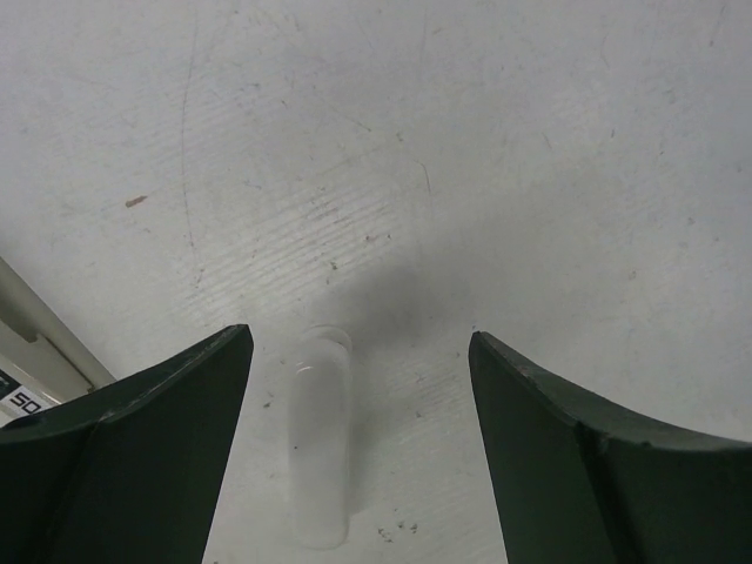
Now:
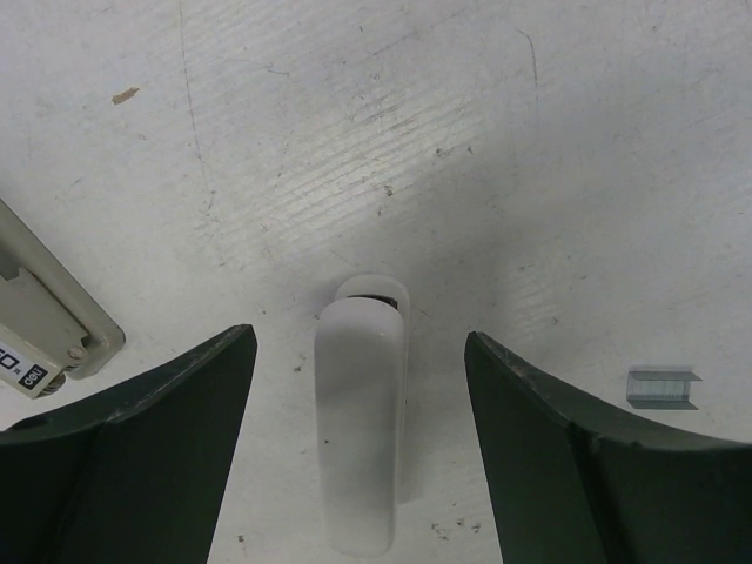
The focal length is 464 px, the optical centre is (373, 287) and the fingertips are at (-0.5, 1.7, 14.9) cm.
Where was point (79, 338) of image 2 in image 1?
[85, 389]
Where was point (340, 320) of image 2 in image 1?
[305, 353]
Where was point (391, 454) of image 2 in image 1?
[345, 462]
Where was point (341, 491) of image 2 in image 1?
[306, 490]
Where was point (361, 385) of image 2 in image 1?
[322, 401]
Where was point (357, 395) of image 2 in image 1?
[319, 408]
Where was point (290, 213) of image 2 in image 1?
[261, 284]
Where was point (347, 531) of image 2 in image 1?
[311, 526]
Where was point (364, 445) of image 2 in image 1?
[325, 451]
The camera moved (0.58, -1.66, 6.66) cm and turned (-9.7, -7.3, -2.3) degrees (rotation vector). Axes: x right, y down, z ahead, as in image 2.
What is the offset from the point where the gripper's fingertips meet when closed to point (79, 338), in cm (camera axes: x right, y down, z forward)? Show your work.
Same point in image 1: (85, 389)
Lens distortion: small
With the camera's turn undone = (85, 389) rotated by (9.7, 7.3, 2.3) degrees = (164, 295)
Parallax in x = 164 − 79 = 85 px
Pixels from centre = 164 − 373 = -209 px
Depth = (focal length × move right − pixels from centre × move ahead) / parallax = (464 × 0.58 − (-209) × 6.66) / 85 = (269.12 − (-1391.94)) / 85 = 1661.06 / 85 = 19.5 cm
Right of the camera ≈ -12.5 cm
Down from the camera ≈ 2.2 cm
From the fingertips = (right, down, depth) − fingertips = (-12.5, 2.2, 19.5) − (-0.5, 1.7, 14.9) = (-12.0, 0.5, 4.6) cm
Between the fingers? no
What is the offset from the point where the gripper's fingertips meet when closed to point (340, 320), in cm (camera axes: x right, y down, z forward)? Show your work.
Same point in image 1: (305, 353)
Lens distortion: small
With the camera's turn undone = (305, 353) rotated by (9.7, 7.3, 2.3) degrees = (364, 272)
Parallax in y = 272 − 320 = -48 px
Pixels from centre = 272 − 287 = -15 px
Depth = (focal length × move down − pixels from centre × move ahead) / parallax = (464 × (-1.66) − (-15) × 6.66) / (-48) = (-770.24 − (-99.9)) / (-48) = -670.34 / (-48) = 14.0 cm
Right of the camera = (x − centre x) × depth / focal length = (340 − 373) × 14.0 / 464 = -1.0 cm
Down from the camera = (y − centre y) × depth / focal length = (320 − 287) × 14.0 / 464 = 1.0 cm
From the fingertips = (right, down, depth) − fingertips = (-1.0, 1.0, 14.0) − (-0.5, 1.7, 14.9) = (-0.5, -0.7, -0.9) cm
Between the fingers? maybe
